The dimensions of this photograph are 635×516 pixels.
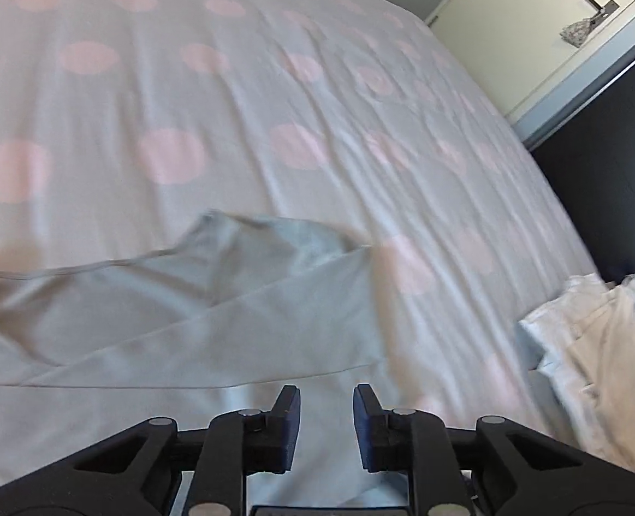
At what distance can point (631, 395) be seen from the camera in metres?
0.39

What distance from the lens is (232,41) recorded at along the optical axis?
512 mm

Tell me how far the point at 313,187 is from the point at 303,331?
0.17 m

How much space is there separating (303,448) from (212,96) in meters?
0.37

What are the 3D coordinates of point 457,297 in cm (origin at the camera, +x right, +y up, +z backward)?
(16.2, -4.4, -44.9)

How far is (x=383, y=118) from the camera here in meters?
0.58

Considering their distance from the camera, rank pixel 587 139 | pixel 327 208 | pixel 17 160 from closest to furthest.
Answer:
pixel 17 160
pixel 327 208
pixel 587 139

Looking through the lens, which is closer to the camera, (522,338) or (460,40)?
(522,338)

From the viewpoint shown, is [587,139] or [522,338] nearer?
[522,338]

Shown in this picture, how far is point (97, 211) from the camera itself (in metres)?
0.29

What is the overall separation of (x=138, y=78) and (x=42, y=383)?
0.33 metres

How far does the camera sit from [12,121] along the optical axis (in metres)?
0.29

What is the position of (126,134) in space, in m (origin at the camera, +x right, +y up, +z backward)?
(-0.181, 0.121, -0.345)

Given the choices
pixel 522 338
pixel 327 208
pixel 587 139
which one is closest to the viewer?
pixel 327 208

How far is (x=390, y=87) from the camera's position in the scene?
0.65 metres

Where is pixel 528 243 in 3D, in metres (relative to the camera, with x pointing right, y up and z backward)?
(0.353, 0.030, -0.617)

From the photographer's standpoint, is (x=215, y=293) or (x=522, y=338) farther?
(x=522, y=338)

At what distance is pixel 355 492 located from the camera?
10.73 inches

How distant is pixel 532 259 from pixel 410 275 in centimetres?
30.2

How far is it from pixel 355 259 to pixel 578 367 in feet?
1.02

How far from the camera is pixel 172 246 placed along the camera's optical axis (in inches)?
12.33

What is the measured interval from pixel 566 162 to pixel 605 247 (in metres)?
0.43

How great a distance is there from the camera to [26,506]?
1.86 inches
